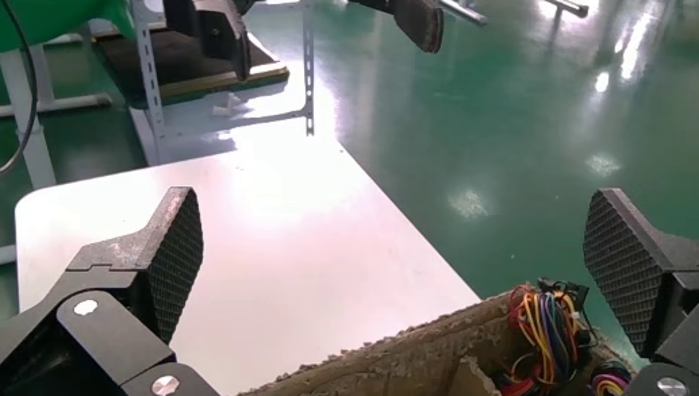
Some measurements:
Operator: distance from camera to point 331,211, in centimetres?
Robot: 99.2 cm
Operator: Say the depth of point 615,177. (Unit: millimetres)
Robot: 2386 mm
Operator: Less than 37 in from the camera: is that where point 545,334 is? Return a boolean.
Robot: true
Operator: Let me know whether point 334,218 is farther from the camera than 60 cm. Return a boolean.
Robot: true
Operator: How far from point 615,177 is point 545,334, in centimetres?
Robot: 220.1 cm
